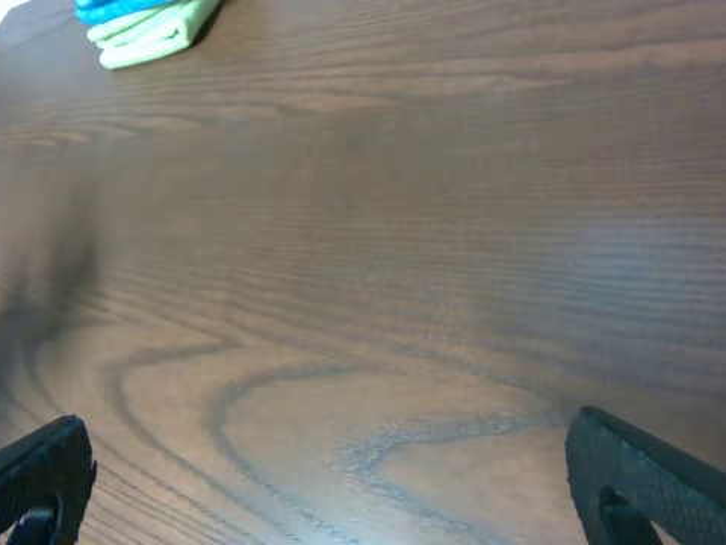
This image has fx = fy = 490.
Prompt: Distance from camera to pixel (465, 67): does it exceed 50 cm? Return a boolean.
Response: false

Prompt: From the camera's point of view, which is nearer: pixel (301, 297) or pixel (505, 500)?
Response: pixel (505, 500)

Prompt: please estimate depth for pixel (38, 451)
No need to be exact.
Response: 8 cm

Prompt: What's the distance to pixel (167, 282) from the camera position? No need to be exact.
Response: 34 cm

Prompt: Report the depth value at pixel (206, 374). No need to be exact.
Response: 29 cm

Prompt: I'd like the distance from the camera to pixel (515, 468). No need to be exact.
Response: 21 cm

